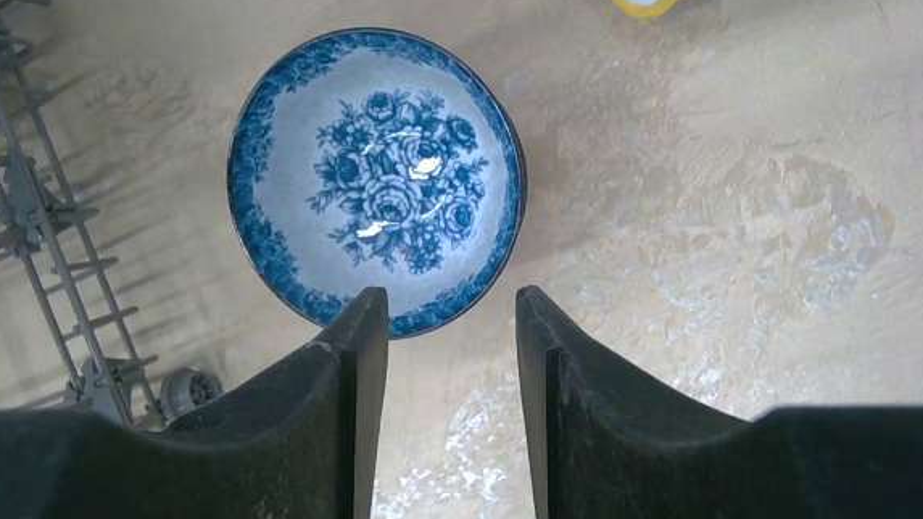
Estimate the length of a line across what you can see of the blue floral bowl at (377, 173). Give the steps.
Physical size ≈ 11.8 cm
Edges: (228, 155), (524, 206)
Size in pixels = √((524 - 228)² + (206 - 155)²) = 300 px
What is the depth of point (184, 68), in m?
0.368
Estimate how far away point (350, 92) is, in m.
0.268
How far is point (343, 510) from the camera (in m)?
0.092
